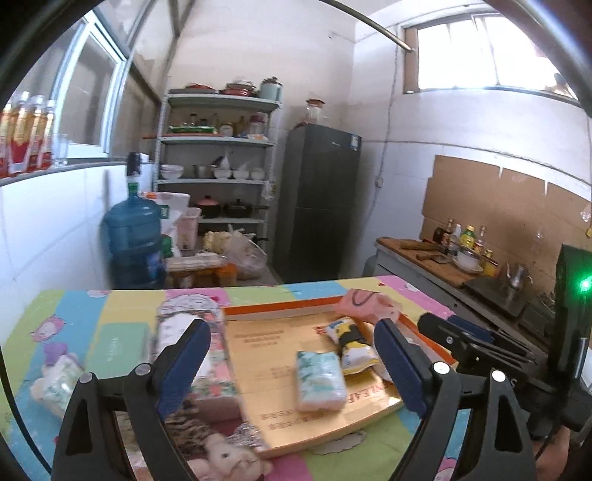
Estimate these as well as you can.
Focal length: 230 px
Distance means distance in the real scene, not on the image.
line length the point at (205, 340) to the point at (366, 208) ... 2189 mm.
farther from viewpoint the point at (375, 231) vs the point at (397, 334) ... The point at (375, 231).
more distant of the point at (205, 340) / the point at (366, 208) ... The point at (366, 208).
